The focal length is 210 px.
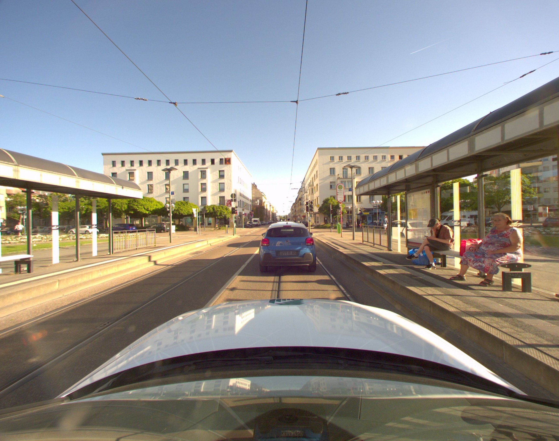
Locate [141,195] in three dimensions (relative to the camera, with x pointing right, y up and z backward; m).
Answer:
(-5.70, 0.93, -8.41)

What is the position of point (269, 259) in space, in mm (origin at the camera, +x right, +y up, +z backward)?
(-383, -1123, -5933)

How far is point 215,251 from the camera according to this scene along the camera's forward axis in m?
10.8

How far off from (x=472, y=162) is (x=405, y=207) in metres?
2.59

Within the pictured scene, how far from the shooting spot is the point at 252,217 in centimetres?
7135

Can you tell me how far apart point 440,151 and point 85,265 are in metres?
9.27

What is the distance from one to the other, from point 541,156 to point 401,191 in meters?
4.13

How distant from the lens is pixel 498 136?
2.76 metres

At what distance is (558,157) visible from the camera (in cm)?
319

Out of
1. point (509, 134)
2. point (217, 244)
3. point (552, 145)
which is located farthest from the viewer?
point (217, 244)

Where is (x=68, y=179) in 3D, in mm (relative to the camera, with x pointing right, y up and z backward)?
(-5730, 1035, -5573)

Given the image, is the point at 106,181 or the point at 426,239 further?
the point at 106,181

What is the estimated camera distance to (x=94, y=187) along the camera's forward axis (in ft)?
20.8

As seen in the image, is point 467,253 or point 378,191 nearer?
point 467,253

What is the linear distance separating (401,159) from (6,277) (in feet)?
33.5

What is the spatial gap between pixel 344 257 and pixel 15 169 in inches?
346

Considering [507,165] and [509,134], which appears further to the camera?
[507,165]

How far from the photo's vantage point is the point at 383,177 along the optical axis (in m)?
6.01

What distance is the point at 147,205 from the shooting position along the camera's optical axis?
122 feet

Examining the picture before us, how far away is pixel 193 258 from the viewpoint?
894 centimetres

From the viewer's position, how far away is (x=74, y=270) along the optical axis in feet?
18.0

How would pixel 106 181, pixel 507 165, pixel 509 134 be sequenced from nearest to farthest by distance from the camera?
pixel 509 134, pixel 507 165, pixel 106 181

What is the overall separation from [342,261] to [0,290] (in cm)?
787
